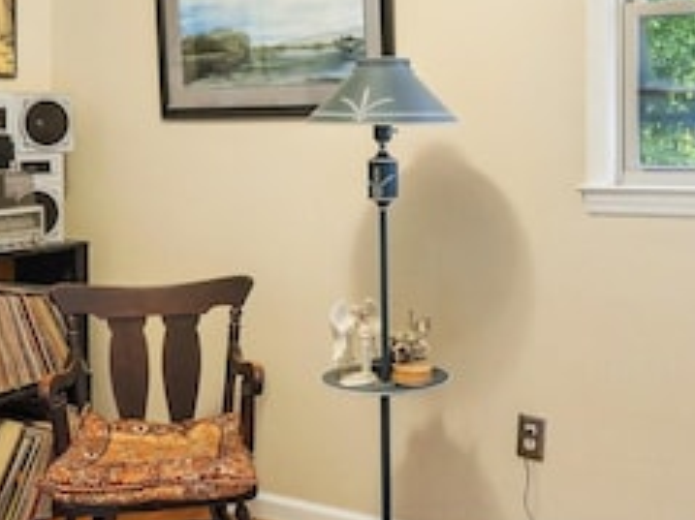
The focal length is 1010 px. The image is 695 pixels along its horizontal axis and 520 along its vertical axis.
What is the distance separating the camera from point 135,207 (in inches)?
143

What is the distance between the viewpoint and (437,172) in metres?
2.94

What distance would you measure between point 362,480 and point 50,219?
1.37 m

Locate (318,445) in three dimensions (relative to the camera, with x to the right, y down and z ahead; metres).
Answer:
(-0.09, 0.58, 3.30)

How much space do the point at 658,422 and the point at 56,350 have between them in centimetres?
194

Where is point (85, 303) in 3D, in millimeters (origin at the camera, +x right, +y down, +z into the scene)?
(-724, 113, 2883)

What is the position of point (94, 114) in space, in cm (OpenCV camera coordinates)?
(-92, -54, 369)

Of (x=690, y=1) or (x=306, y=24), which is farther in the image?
(x=306, y=24)

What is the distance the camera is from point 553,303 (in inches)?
110

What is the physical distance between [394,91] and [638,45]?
27.9 inches

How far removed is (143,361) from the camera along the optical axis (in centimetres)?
295

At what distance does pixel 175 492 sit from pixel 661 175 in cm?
148

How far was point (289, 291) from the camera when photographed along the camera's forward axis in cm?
328

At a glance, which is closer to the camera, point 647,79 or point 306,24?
point 647,79

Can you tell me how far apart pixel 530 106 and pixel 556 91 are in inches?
3.4

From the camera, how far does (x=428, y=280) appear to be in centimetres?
299

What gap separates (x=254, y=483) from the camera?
2637 millimetres

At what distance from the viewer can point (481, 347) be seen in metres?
2.93

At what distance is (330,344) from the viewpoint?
3.23m

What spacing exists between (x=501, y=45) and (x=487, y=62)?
0.22ft
